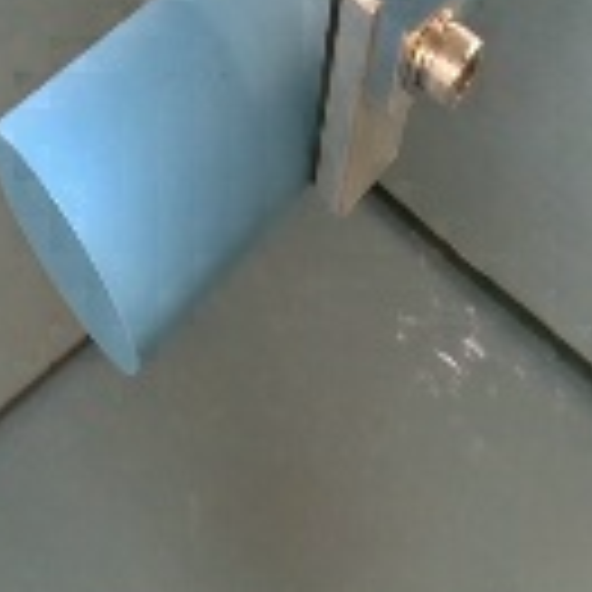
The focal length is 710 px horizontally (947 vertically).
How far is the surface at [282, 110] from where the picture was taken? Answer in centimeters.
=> 12.6 cm from the camera.
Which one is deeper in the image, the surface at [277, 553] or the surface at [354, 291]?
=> Farther: the surface at [354, 291]
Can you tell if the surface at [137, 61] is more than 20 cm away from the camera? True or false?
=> false
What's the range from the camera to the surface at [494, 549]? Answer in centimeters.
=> Estimated at 32.4 cm.
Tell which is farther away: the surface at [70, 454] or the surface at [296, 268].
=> The surface at [296, 268] sits farther back.
